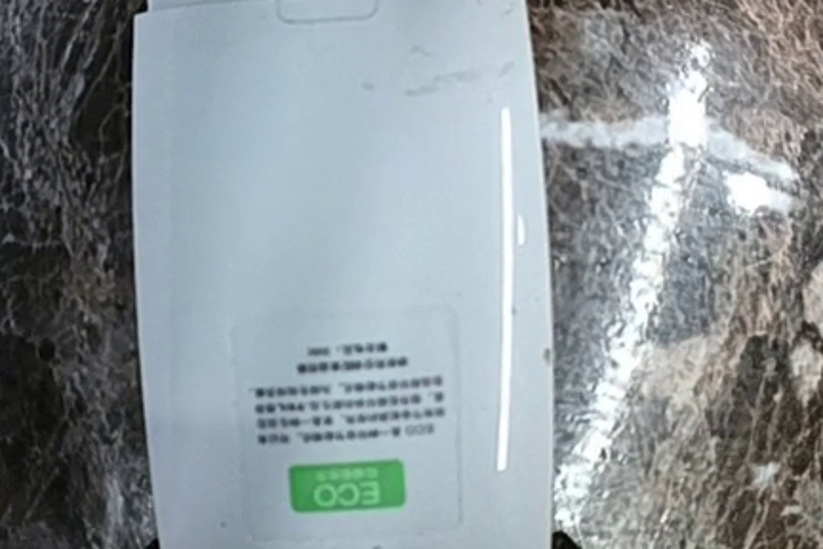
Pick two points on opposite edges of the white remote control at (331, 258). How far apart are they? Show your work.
Real span ≈ 5.3 cm
Endpoints: (136, 267), (547, 249)
Apparent span = √((547 - 136)² + (267 - 249)²) = 411 px
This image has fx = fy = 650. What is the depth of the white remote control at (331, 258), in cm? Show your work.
Depth = focal length × real span / apparent span = 650 × 5.3 / 411 = 8.4 cm
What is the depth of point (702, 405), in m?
0.10
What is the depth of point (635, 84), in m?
0.10
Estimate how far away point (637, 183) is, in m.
0.10
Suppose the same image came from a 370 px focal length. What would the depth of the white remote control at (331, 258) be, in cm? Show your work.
Depth = focal length × real span / apparent span = 370 × 5.3 / 411 = 4.8 cm
